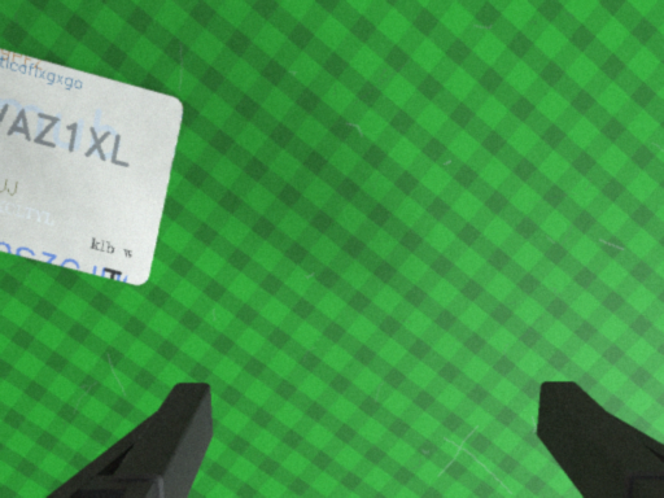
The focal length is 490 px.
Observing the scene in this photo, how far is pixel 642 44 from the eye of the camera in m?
0.132

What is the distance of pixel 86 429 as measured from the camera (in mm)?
150

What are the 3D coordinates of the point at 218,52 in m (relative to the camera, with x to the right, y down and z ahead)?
(-0.030, -0.053, 0.131)

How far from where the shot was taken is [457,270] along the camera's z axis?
14.3 centimetres

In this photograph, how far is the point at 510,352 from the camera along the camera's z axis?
14.8 cm

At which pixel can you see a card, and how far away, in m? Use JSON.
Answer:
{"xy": [82, 167], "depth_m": 0.135}

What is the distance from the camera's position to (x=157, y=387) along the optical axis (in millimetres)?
148

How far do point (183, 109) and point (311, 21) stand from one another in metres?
0.042

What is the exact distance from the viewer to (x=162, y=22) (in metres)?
0.129

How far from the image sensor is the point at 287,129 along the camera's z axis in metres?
0.135

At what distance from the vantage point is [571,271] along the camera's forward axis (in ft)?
0.470

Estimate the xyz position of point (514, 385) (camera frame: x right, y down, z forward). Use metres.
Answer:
(0.056, 0.042, 0.150)

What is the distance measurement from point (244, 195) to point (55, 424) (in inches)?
3.64

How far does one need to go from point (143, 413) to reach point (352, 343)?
6.8 centimetres

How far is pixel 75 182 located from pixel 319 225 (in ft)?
0.225
